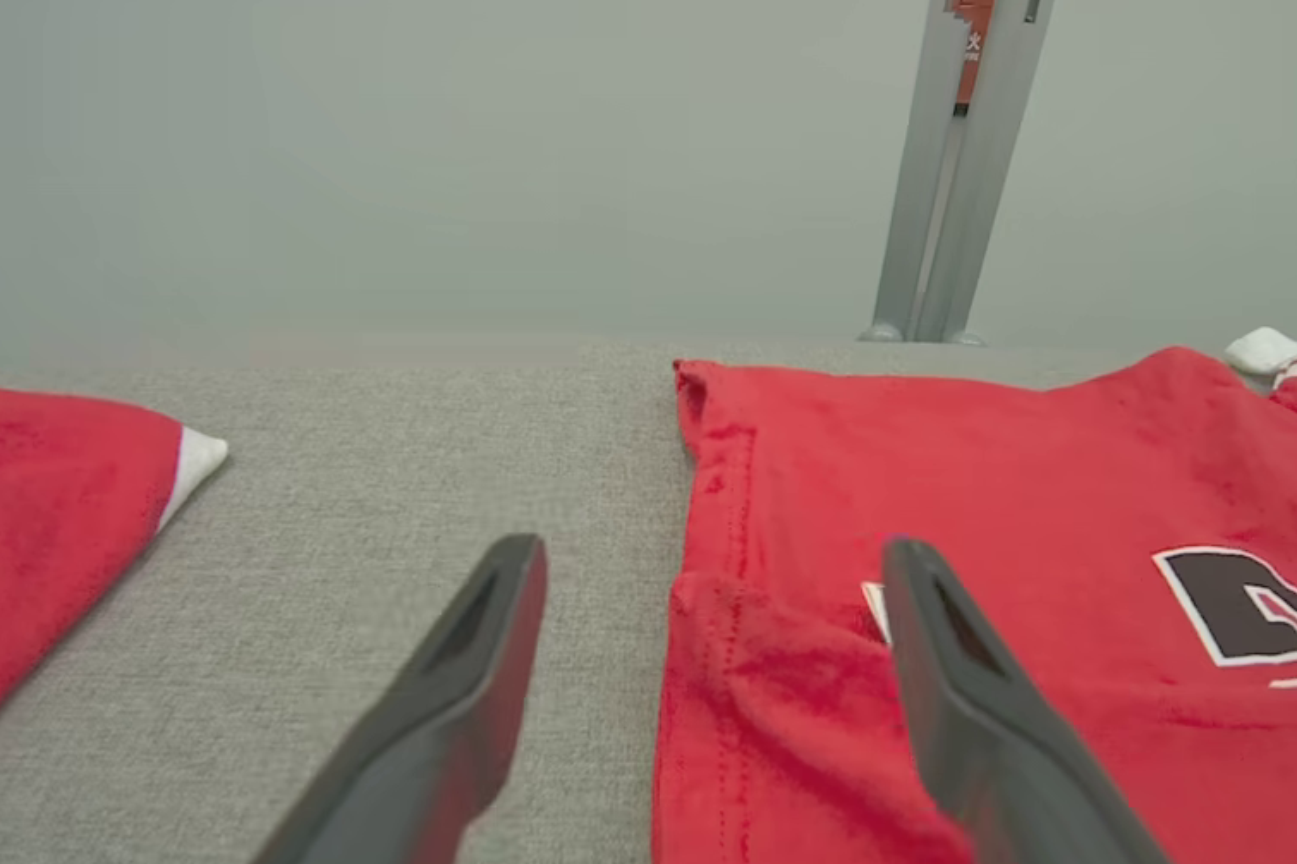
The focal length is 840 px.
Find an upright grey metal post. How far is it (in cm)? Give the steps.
Pixel: (962, 136)
Edges: (909, 120), (1013, 143)
Size in the image = √((1013 - 909)² + (143 - 120)²) = 107 px
Real size ≈ 7.6 cm
Depth = focal length × real size / size in the image = 840 × 7.6 / 107 = 59.7 cm
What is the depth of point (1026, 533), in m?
0.249
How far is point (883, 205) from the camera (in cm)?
62.5
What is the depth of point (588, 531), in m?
0.244
